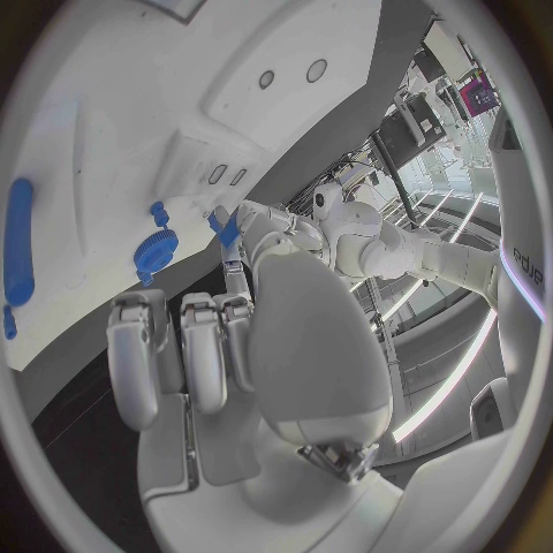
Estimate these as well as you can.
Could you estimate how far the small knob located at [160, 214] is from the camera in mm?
117 millimetres
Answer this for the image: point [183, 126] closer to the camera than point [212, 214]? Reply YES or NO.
YES
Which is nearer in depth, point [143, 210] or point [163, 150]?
point [163, 150]
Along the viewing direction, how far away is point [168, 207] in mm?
133 millimetres
